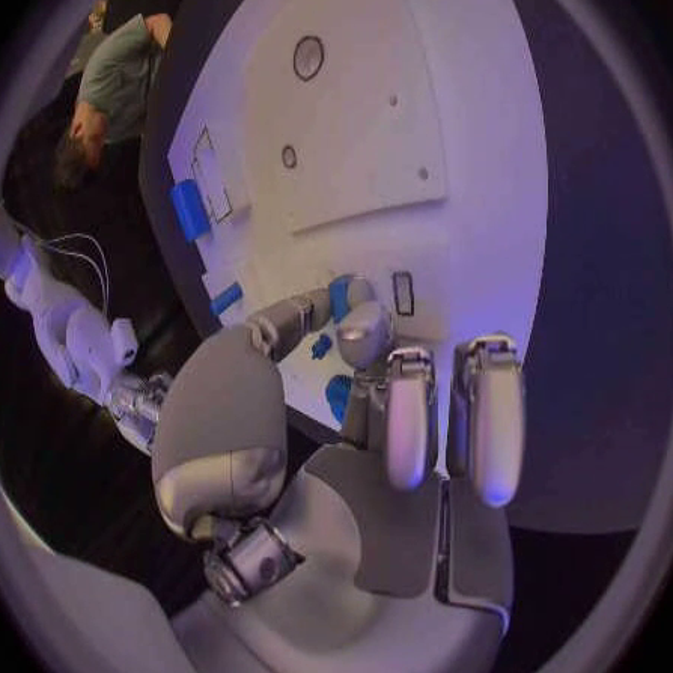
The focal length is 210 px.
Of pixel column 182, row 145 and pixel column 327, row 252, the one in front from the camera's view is pixel column 327, row 252.
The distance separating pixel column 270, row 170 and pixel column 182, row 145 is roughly 181 mm.
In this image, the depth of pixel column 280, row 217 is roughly 149 mm.
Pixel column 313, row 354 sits 188 mm from the camera.
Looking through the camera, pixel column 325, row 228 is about 133 mm away.
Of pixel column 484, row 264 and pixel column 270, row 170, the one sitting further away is pixel column 270, row 170.
